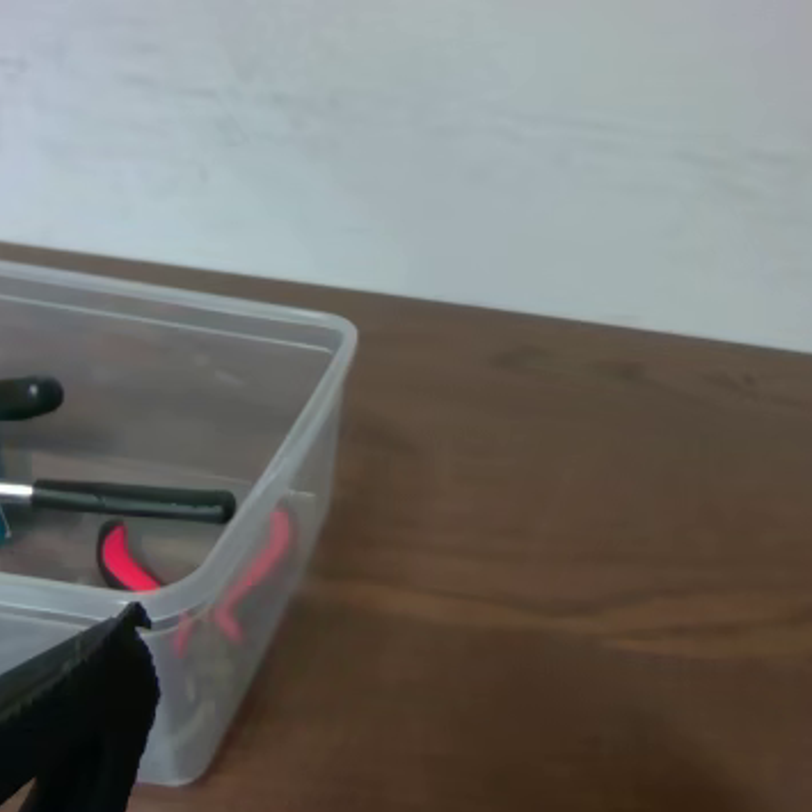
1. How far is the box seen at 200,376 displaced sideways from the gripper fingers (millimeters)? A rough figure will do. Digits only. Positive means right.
-147
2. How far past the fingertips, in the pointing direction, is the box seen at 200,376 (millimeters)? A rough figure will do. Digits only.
259
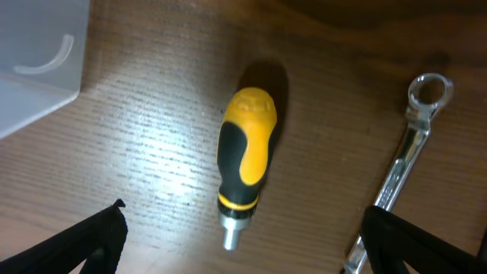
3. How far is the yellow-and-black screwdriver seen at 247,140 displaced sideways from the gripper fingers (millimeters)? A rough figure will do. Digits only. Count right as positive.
3
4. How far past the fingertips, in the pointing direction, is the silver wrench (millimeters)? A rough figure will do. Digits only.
63
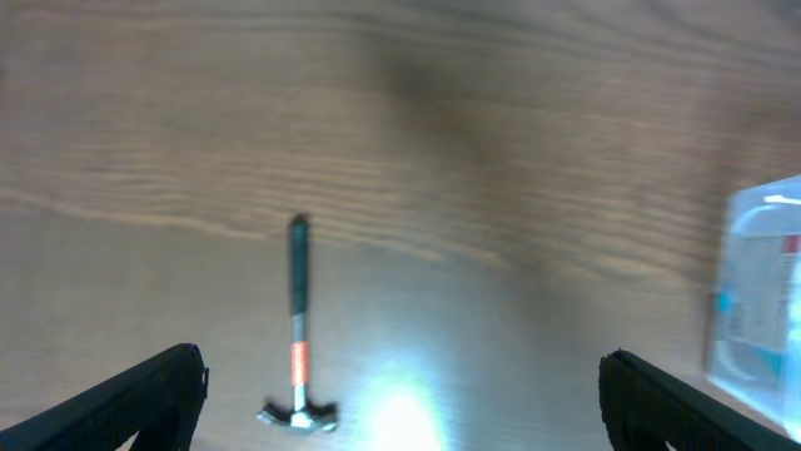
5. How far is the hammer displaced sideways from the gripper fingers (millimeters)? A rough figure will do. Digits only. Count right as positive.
-80
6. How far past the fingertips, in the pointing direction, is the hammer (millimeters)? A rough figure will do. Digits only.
167
